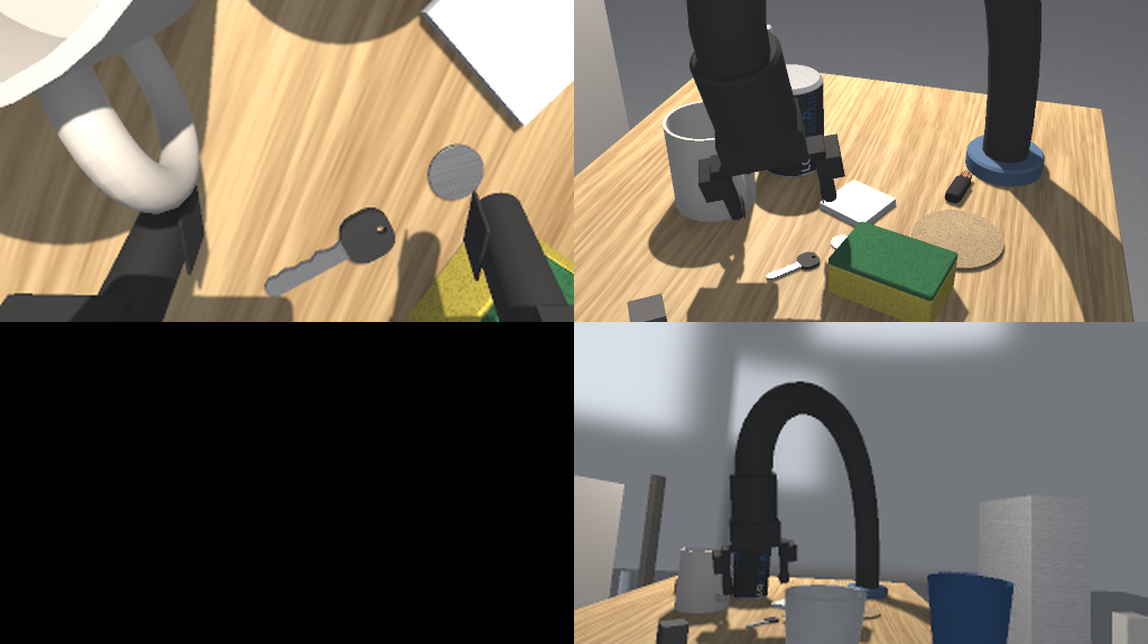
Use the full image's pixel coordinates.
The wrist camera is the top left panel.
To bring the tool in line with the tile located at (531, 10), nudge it right.
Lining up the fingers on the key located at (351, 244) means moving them 0.6 cm to the right and 4.5 cm down.
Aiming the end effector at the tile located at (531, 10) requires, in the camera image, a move up.
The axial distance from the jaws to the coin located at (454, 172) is 4.8 cm.
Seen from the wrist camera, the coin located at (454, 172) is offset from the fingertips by 4.5 cm to the right.
